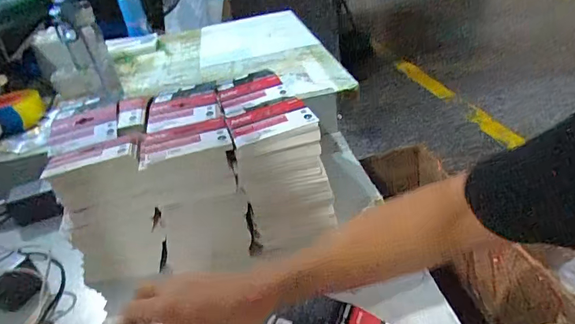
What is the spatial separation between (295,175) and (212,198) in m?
0.103

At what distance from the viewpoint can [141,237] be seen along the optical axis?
484 mm

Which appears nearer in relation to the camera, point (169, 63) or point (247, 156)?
point (247, 156)

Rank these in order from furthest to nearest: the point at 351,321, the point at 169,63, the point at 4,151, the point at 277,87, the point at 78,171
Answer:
1. the point at 169,63
2. the point at 4,151
3. the point at 277,87
4. the point at 78,171
5. the point at 351,321

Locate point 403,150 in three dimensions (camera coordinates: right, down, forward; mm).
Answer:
(241, -24, 840)

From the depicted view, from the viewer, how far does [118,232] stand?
0.475 metres

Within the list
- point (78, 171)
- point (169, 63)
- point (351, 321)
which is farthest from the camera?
point (169, 63)

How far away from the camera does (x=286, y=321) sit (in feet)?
1.196

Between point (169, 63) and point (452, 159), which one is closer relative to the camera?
point (452, 159)

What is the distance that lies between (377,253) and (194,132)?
10.27 inches

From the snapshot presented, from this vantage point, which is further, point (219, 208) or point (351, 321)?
point (219, 208)

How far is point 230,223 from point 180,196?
7.1 centimetres

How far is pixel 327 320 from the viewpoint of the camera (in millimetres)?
362

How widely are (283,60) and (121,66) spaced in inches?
20.98

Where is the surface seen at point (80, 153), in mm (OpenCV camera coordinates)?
(-253, -10, 479)

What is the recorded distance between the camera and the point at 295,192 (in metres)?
0.490

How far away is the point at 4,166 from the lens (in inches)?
26.29

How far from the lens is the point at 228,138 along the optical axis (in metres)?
0.473

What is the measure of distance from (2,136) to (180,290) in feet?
2.264

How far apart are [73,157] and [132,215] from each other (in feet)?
0.334

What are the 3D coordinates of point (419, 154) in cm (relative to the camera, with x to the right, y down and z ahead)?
(28.1, -1.6, 85.6)

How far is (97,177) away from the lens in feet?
1.448

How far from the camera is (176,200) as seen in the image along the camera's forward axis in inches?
18.39
